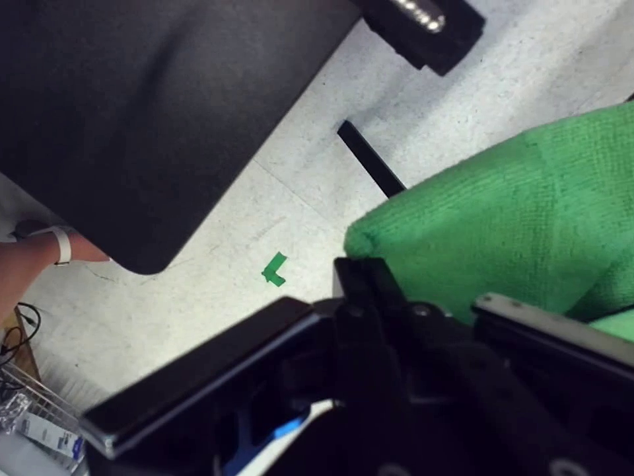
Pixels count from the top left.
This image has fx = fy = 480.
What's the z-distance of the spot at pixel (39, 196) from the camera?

about 9.0 inches

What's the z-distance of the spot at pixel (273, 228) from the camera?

about 41.9 inches

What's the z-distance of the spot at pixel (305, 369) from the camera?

about 4.8 inches

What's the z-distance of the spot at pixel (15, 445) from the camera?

about 46.6 inches

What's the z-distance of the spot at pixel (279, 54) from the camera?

about 7.1 inches

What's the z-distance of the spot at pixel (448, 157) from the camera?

about 36.3 inches

